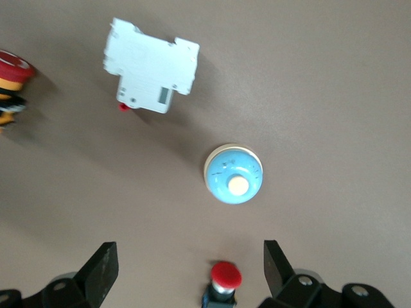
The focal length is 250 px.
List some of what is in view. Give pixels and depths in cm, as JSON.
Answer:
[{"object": "small red push button", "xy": [225, 279], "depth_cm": 29.1}]

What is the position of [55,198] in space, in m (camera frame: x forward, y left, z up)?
(0.279, 0.172, -0.049)

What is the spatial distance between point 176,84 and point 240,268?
0.793 feet

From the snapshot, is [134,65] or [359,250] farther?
[359,250]

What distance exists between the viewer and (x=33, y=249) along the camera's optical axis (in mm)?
296

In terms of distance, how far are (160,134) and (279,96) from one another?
5.17 inches

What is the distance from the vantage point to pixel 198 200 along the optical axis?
0.29m

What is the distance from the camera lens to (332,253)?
318 mm

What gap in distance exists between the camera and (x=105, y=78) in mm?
247

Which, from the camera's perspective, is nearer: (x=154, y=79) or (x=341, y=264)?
(x=154, y=79)

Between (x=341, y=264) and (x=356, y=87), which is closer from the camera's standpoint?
(x=356, y=87)

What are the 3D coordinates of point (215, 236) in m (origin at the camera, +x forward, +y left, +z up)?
(0.304, -0.010, -0.101)

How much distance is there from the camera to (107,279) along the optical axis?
133mm

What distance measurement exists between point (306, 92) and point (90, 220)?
0.28 m

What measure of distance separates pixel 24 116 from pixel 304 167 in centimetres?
30.5

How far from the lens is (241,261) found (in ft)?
1.04

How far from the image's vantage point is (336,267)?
325 millimetres

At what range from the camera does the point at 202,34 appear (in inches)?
9.43
